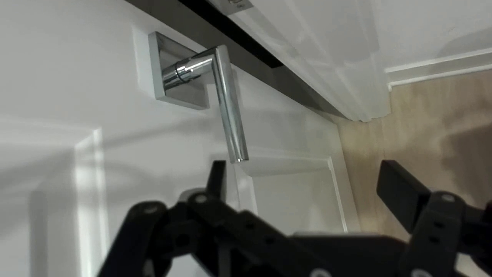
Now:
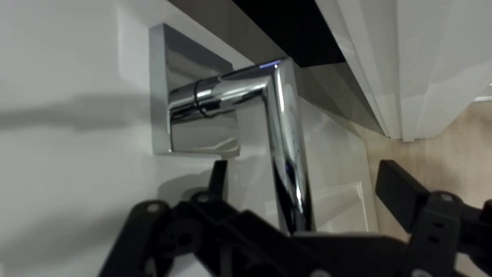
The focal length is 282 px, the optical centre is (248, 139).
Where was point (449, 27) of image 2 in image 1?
[306, 26]
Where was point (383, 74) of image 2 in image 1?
[295, 59]
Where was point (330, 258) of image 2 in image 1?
on the gripper
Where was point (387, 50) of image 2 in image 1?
[285, 43]
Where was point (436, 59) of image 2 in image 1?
[318, 46]
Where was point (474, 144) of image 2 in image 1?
[420, 117]
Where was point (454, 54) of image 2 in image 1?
[326, 41]
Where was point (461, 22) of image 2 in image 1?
[310, 22]
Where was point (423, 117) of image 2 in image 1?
[356, 94]
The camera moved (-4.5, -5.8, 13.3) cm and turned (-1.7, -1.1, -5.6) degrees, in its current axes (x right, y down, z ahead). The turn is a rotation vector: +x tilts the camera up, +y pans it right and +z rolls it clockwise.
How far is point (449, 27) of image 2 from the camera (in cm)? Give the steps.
Match in image 1: (306, 26)
Lens distortion: small
Corrected for the turn = (306, 26) rotated by (1.7, 1.1, 5.6) degrees = (324, 22)
Shift in x = 324 - 449 = -125 px
Pixels from centre = 324 - 248 = 76 px
Depth = (focal length * move right - pixels from centre * move ahead) / shift = (282 * (-4.5) - 76 * 13.3) / (-125) = (-1269 - 1010.8) / (-125) = -2279.8 / (-125) = 18.2 cm
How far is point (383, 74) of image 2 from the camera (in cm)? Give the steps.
Match in image 1: (295, 59)
Lens distortion: small
Corrected for the turn = (295, 59) rotated by (1.7, 1.1, 5.6) degrees = (309, 55)
Shift in x = 309 - 383 = -74 px
Pixels from centre = 309 - 248 = 61 px
Depth = (focal length * move right - pixels from centre * move ahead) / shift = (282 * (-4.5) - 61 * 13.3) / (-74) = (-1269 - 811.3) / (-74) = -2080.3 / (-74) = 28.1 cm
